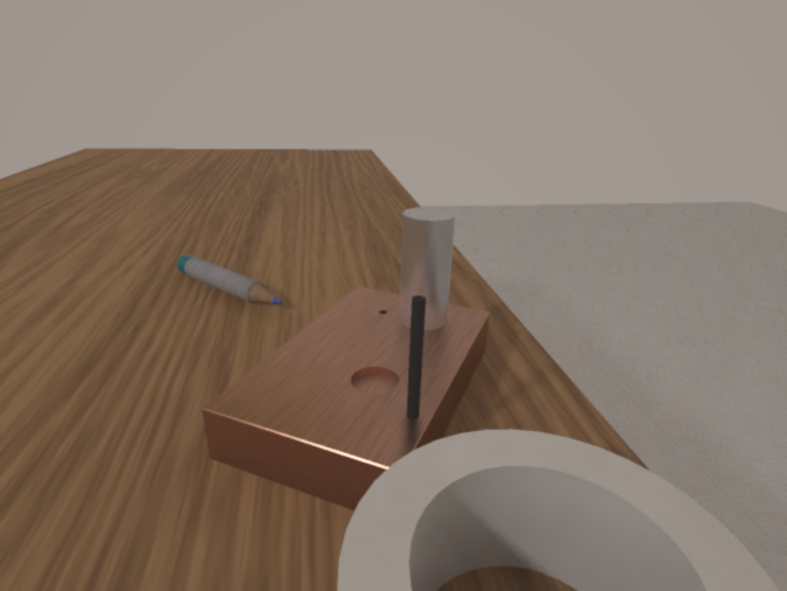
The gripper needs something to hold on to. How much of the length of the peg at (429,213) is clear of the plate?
approximately 2.6 inches
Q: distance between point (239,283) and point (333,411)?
approximately 7.7 inches
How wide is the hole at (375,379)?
approximately 0.9 inches
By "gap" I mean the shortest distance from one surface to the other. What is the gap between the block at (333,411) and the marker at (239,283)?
approximately 2.2 inches
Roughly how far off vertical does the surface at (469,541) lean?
approximately 0°
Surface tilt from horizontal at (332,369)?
approximately 0°
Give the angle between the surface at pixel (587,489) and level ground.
approximately 90°
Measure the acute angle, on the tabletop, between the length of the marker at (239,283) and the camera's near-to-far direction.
approximately 53°
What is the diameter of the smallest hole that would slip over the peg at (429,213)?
approximately 1.2 inches
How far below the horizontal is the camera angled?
approximately 24°
